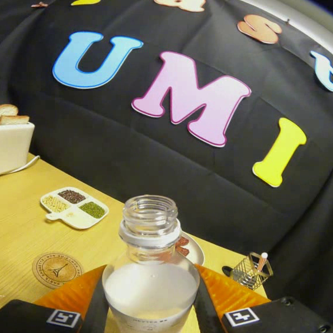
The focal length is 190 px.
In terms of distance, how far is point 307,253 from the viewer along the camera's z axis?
591 millimetres

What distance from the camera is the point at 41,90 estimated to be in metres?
0.595

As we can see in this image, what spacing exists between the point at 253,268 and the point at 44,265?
445 mm

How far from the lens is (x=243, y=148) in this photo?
2.145 feet

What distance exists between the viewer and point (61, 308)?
0.061 metres

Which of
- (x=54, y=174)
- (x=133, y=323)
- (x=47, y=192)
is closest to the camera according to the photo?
(x=133, y=323)

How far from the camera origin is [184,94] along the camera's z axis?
2.026 feet

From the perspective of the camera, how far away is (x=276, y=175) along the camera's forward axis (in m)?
0.674

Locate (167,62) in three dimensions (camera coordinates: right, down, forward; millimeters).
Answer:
(11, -431, 598)

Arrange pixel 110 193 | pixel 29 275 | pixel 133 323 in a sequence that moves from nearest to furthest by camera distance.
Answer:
pixel 133 323 → pixel 29 275 → pixel 110 193

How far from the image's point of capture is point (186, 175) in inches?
25.99

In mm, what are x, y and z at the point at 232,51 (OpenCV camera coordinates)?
(262, -528, 600)

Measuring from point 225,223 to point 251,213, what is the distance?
11.4cm

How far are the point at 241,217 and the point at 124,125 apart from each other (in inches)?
23.09

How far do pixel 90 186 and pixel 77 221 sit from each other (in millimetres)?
279

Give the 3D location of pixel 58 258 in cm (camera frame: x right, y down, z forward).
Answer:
(-19.3, 18.5, 27.0)

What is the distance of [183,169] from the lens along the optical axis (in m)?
0.657

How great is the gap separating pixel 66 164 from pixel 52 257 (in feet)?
1.503

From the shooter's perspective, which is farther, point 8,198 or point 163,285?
point 8,198

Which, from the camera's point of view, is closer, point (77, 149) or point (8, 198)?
point (8, 198)

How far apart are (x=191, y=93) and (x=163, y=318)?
0.672 meters

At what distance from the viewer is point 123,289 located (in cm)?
8.6

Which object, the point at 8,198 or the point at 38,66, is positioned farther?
the point at 38,66
